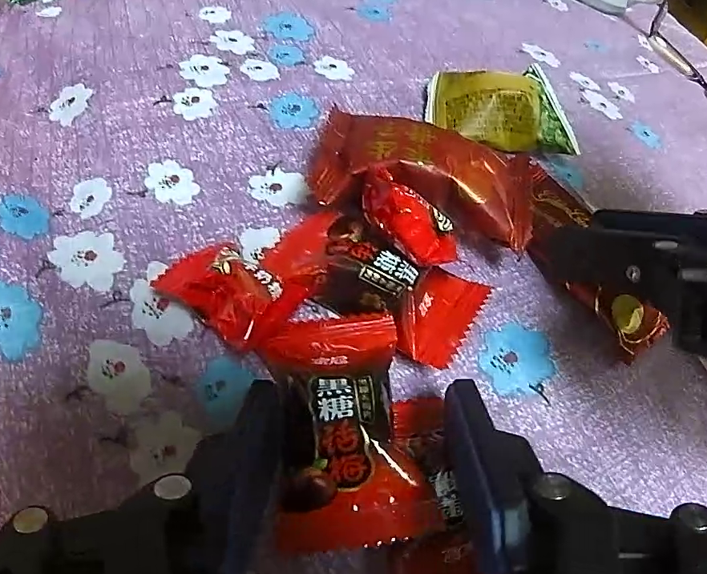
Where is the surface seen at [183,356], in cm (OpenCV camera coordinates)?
(-4.7, 1.9, 12.9)

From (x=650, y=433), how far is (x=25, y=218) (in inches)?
8.53

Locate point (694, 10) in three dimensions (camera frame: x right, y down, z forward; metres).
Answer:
(1.451, -1.158, 1.479)

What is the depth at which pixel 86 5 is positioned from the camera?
0.225 metres

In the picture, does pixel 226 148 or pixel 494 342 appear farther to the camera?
pixel 226 148

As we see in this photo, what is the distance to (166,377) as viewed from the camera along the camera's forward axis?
12.4cm

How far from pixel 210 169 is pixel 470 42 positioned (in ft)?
0.593

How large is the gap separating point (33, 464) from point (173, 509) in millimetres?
54

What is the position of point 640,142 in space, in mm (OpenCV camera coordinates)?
(160, -79, 233)

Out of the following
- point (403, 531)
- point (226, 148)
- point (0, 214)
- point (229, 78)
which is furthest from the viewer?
point (229, 78)

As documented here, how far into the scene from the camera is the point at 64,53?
19.6 centimetres

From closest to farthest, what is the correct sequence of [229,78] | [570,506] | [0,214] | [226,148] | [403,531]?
[570,506]
[403,531]
[0,214]
[226,148]
[229,78]

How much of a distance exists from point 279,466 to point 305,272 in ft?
0.182

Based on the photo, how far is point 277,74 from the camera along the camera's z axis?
0.678 feet

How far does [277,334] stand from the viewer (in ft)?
0.427

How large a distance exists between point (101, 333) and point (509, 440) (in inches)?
4.19

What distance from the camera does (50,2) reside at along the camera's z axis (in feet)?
0.739

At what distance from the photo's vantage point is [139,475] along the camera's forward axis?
10.8 centimetres

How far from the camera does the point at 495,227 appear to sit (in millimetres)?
151

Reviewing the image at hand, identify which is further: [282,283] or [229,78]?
[229,78]

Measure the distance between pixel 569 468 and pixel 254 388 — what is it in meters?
0.093

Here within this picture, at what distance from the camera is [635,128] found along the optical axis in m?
0.240

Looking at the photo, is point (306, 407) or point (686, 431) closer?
point (306, 407)
